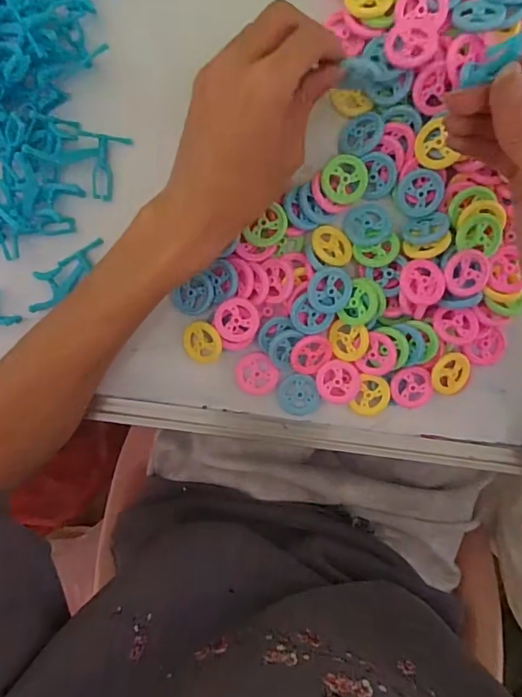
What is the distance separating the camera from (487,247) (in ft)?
1.01

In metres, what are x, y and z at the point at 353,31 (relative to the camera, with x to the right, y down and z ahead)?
(0.058, -0.199, 0.303)

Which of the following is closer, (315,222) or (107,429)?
(315,222)

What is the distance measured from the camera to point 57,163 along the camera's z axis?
1.030 ft

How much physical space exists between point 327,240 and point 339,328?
5.9 cm

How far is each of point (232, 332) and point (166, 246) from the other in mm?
77

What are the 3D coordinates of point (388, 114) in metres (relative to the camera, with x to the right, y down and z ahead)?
(0.080, -0.148, 0.305)

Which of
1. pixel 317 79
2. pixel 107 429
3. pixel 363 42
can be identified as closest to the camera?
pixel 317 79

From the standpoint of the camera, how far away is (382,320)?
32.9cm

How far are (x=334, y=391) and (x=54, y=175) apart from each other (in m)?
0.23

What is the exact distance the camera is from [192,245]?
268mm

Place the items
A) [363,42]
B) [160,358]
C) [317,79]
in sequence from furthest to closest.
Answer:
[160,358]
[363,42]
[317,79]

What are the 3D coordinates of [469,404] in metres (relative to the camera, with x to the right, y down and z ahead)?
(0.156, 0.042, 0.360)

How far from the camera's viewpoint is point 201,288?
32.5 cm

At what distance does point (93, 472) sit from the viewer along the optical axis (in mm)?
728

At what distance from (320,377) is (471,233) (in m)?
0.13

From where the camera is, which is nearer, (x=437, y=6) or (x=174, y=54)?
(x=437, y=6)

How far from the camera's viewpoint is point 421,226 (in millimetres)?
315

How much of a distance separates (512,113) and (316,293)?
0.457 feet

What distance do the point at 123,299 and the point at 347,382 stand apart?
15.6 cm

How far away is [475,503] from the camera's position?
0.46 m

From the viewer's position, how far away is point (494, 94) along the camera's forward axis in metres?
0.22

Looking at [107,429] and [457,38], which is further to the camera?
[107,429]
